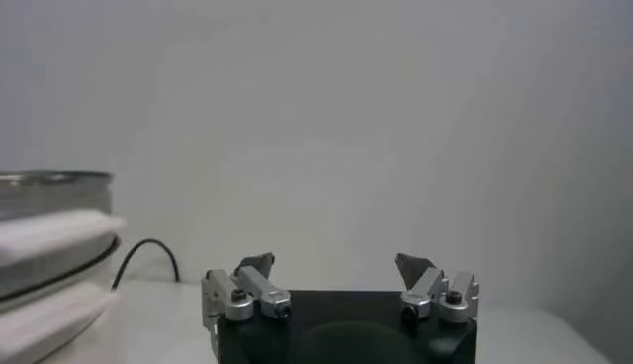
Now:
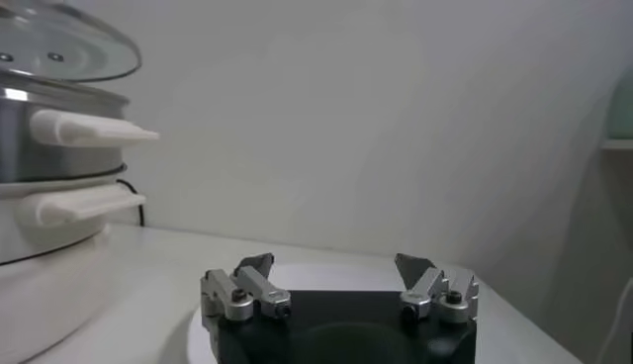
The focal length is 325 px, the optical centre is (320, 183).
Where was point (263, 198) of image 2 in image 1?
[295, 245]
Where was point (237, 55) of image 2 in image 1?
[251, 94]
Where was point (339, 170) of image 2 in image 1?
[377, 206]
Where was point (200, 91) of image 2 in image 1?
[218, 138]
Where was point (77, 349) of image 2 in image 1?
out of view
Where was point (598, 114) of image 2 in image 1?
out of view
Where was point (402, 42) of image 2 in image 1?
[434, 46]
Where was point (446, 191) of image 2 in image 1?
[515, 219]
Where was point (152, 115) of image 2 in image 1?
[176, 168]
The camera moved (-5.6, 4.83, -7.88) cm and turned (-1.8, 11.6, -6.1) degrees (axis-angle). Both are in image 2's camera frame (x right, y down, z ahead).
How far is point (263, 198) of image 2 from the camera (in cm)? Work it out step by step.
Match in image 1: (295, 245)
Lens distortion: small
Without the rotation = (295, 245) rotated by (1.8, -11.6, 6.1) degrees = (221, 230)
Shift in x = 221 - 263 = -42 px
Pixels from centre = 221 - 320 = -99 px
Depth = (focal length × move right - pixels from centre × move ahead) / shift = (325 × (-5.6) - (-99) × (-7.88)) / (-42) = (-1820 - 780.12) / (-42) = -2600.12 / (-42) = 61.9 cm
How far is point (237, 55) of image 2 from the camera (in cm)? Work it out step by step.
Match in image 1: (251, 94)
Lens distortion: small
Without the rotation = (251, 94) rotated by (1.8, -11.6, 6.1) degrees = (189, 66)
Shift in x = 189 - 237 = -48 px
Pixels from centre = 189 - 320 = -131 px
Depth = (focal length × move right - pixels from centre × move ahead) / shift = (325 × (-5.6) - (-131) × (-7.88)) / (-48) = (-1820 - 1032.28) / (-48) = -2852.28 / (-48) = 59.4 cm
